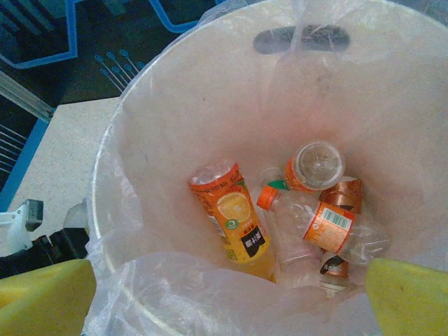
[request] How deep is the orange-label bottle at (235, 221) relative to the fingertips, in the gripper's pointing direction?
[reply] I'd say 7.7 in.
